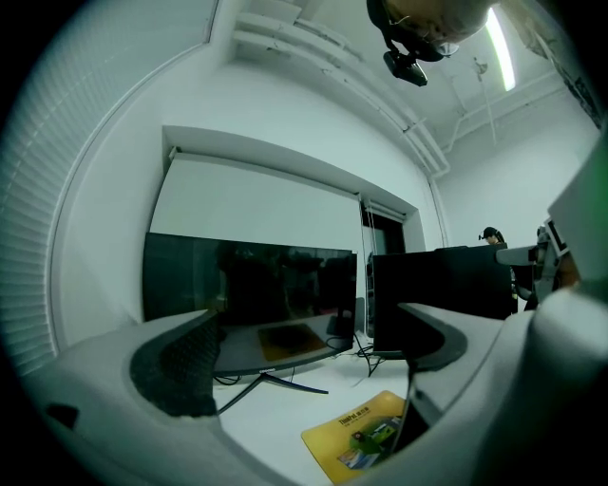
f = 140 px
[request] From where the camera is, is the spot at 263,246 the more distant one compared to the spot at 408,140? Answer in JSON.
[reply] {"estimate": false}
[request] How far is the spot at 225,305 from me, looking through this camera? Report lengths in centimeters. Answer in JSON.
[reply] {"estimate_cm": 29.2}
[request] Determine whether the spot at 249,341 is positioned farther from the camera than the spot at 335,222. Answer in JSON.
[reply] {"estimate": false}
[request] Find the depth of the spot at 308,323. Report lengths in centimeters. Answer in JSON.
[reply] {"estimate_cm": 37.8}
